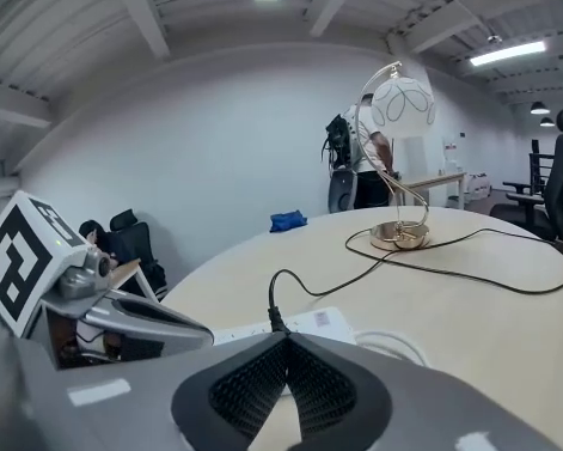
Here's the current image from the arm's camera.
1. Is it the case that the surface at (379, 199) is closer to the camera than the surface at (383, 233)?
no
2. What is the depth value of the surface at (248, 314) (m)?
0.3 m
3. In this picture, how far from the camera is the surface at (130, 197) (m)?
1.6 m
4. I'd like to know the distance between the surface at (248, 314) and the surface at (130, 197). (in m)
2.0 m
